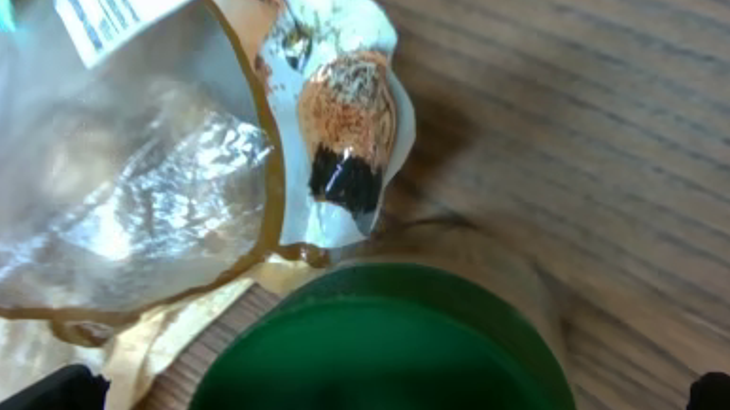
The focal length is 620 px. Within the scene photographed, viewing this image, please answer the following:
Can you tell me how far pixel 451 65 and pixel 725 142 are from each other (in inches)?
2.96

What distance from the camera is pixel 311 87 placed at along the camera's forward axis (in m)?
0.146

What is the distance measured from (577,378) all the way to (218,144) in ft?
0.375

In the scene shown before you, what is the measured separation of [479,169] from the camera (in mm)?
169

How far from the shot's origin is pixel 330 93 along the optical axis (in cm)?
14.6

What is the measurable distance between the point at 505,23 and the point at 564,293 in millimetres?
76

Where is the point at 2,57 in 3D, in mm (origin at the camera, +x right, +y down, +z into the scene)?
(-97, -40, 170)

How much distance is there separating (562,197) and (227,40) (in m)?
0.096

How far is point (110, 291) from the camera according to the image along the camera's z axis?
0.533ft

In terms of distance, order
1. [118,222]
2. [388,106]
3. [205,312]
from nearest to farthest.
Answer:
[388,106] → [118,222] → [205,312]

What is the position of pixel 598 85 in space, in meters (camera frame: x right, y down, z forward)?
(0.063, -0.032, 0.159)

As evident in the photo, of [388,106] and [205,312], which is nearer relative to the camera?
[388,106]

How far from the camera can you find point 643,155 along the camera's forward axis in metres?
0.157

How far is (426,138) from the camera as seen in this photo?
6.77 inches

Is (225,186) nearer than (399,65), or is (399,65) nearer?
(225,186)

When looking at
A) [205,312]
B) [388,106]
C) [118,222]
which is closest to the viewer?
[388,106]

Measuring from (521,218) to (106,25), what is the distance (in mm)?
117

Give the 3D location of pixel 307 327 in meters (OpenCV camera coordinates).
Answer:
(-0.009, 0.019, 0.095)

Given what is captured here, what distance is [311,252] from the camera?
0.484ft

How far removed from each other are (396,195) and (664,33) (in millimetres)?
84

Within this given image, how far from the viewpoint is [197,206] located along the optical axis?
0.497 feet

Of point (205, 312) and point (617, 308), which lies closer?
point (617, 308)

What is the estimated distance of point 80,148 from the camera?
0.511ft
